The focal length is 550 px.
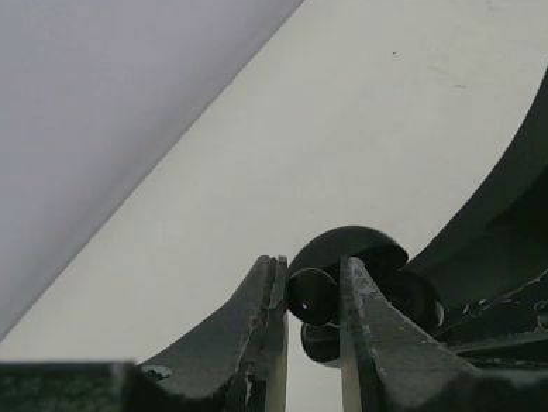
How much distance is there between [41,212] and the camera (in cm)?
67.6

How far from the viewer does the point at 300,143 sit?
0.60 meters

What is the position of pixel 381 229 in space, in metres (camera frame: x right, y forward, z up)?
(0.097, 0.496, -0.021)

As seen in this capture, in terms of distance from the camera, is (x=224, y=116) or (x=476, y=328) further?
(x=224, y=116)

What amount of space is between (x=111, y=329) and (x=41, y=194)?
0.19 m

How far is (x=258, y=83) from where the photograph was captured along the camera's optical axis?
2.248ft

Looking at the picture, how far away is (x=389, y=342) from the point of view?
0.09 metres

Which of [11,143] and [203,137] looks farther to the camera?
[203,137]

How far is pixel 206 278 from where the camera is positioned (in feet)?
1.88

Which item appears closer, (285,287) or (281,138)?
(285,287)

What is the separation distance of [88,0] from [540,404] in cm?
64.6

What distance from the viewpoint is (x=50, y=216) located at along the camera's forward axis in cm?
68.5

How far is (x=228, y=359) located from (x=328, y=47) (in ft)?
2.02

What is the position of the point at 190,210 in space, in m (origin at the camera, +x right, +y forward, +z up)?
(-0.093, 0.633, -0.006)

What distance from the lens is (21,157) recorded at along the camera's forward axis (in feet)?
2.08

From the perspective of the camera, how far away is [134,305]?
1.985 feet

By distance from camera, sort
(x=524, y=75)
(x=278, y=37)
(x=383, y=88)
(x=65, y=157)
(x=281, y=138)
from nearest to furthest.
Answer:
(x=524, y=75), (x=383, y=88), (x=281, y=138), (x=65, y=157), (x=278, y=37)

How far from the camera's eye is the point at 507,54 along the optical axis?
0.52 metres

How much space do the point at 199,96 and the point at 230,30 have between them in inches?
3.68

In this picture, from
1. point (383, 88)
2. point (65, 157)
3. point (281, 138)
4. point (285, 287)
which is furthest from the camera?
point (65, 157)

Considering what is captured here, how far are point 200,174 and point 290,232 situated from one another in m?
0.16

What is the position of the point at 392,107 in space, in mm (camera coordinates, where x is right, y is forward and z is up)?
(122, 559, 100)

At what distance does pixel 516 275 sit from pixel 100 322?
52.0 centimetres
